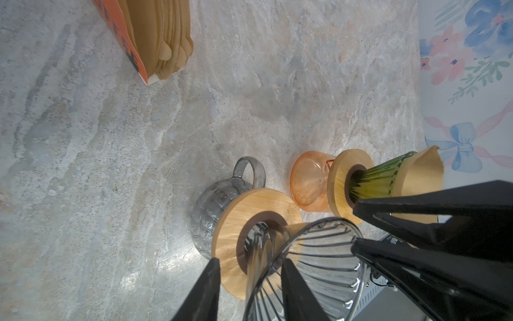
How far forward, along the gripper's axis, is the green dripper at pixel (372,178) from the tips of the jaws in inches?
4.8
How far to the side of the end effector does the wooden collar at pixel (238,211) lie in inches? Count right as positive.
-0.4
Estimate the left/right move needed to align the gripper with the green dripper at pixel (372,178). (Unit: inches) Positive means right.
+5.8
